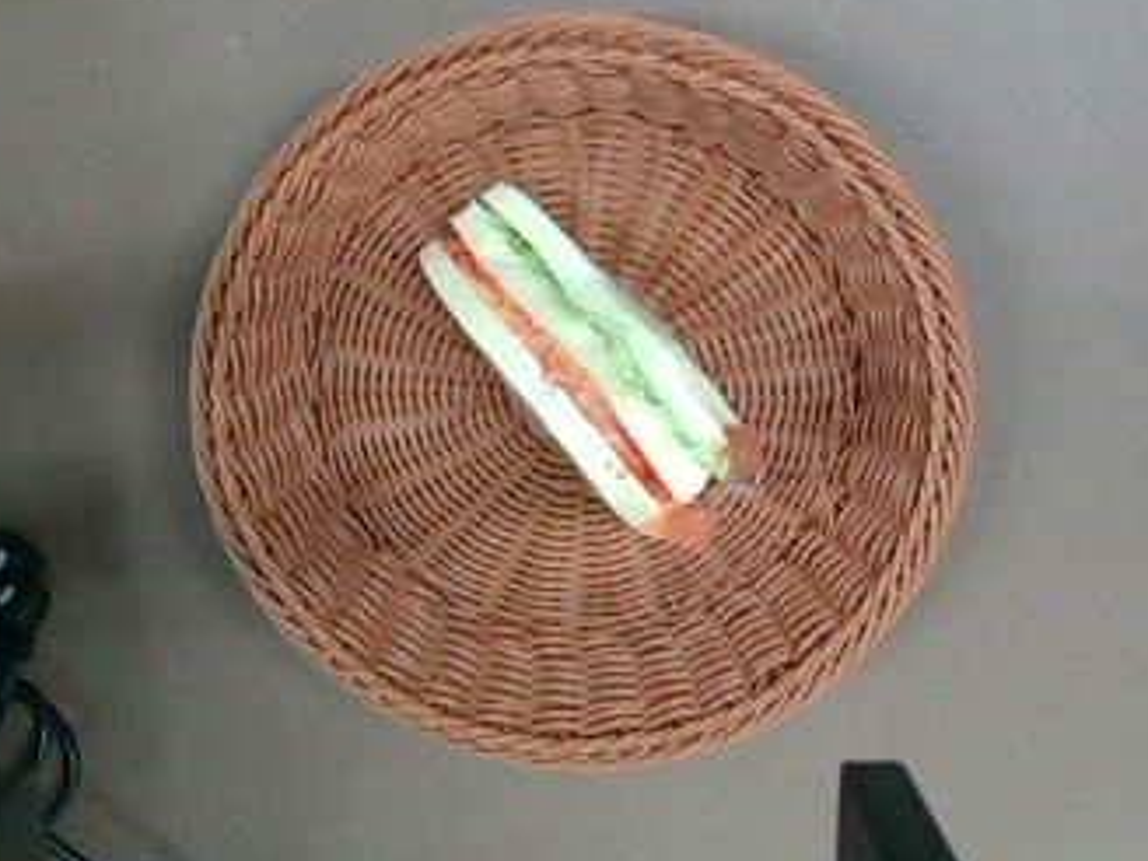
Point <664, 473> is 12.0 cm above the table.
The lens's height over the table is 54.1 cm.
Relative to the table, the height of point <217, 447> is 5.5 cm.
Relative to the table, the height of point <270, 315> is 3.6 cm.
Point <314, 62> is 0.0 cm above the table.
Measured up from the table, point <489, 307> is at 6.2 cm.
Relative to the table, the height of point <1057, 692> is 0.0 cm.
